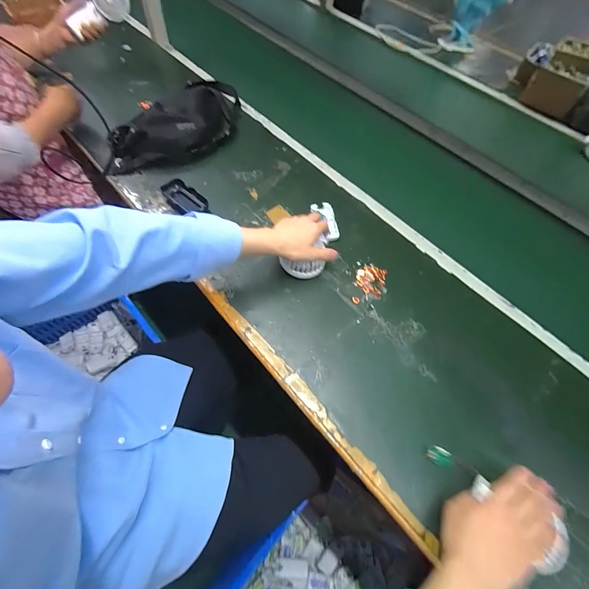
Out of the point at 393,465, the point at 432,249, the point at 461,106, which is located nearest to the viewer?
the point at 393,465

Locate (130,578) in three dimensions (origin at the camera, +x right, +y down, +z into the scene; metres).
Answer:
(-0.217, 0.375, 0.402)

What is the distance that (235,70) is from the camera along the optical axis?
118.1 centimetres

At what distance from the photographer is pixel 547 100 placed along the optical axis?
0.961 m

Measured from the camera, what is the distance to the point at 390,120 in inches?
37.79

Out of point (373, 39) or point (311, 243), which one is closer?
point (311, 243)

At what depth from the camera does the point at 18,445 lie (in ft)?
0.834

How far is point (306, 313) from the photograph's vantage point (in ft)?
1.835

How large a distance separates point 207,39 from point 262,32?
25.4 centimetres

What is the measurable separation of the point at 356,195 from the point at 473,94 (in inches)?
29.50

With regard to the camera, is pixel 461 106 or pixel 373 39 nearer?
pixel 461 106

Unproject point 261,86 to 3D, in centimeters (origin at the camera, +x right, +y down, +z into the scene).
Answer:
(-12.7, -80.0, 117.0)

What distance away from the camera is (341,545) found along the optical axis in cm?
88.5

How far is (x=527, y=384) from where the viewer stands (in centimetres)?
52.4

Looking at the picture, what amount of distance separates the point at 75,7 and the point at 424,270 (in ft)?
3.381

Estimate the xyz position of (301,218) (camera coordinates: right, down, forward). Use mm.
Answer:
(13, -139, 555)

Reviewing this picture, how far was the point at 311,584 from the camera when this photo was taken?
80.8 centimetres

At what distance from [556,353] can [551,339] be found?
0.029 meters

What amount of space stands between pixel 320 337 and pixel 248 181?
0.403 meters

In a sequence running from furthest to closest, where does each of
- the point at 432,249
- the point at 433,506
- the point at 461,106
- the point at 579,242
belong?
the point at 461,106
the point at 579,242
the point at 432,249
the point at 433,506

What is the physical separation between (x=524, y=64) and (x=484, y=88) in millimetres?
237

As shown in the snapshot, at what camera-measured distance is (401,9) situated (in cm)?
128.3

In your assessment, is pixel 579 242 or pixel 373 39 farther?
pixel 373 39
